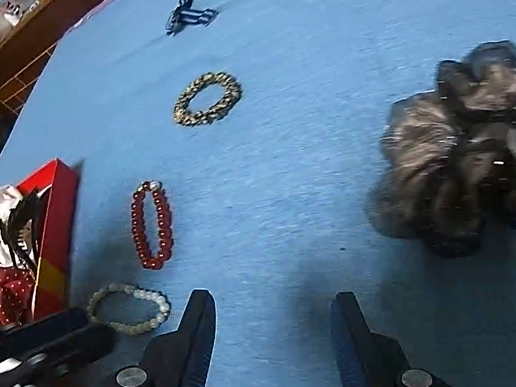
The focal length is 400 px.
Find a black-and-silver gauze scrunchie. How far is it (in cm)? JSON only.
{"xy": [185, 117], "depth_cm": 31.6}
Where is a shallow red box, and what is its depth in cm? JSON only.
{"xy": [62, 179], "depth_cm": 34.2}
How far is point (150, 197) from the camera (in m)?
0.291
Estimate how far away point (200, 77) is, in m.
0.331
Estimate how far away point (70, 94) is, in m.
0.509
